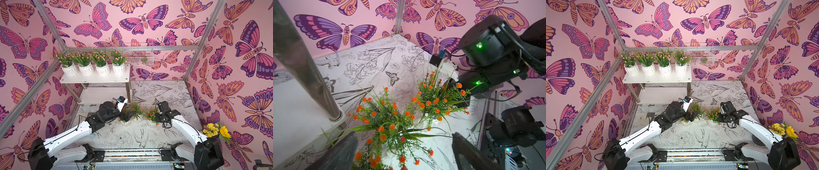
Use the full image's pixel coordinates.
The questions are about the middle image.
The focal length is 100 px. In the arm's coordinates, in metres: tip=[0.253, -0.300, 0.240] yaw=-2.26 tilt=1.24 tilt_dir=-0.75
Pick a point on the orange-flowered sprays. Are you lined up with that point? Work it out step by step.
Orange-flowered sprays: pixel (391, 120)
Going straight down, the gripper lands at: (388, 165)
Error right in the image ≈ -0.012 m (as if seen from straight overhead; perspective puts the point's pixel right of the landing spot)
Error up in the image ≈ 0.047 m
Image right, in the arm's axes = (cos(yaw), sin(yaw)) = (cos(-2.26), sin(-2.26)) = (-0.636, -0.772)
Image up, in the arm's axes = (-sin(yaw), cos(yaw)) = (0.772, -0.636)
Move = error right × image right + error up × image up = -0.012 × (-0.636, -0.772) + 0.047 × (0.772, -0.636) = (0.044, -0.021) m
Target = tip + move = (0.253, -0.300) + (0.044, -0.021) = (0.297, -0.321) m
Length of the move = √(0.044² + (-0.021)²) = 0.049 m
Lined up (within 0.02 m)? 0.049 ≥ 0.02, so no
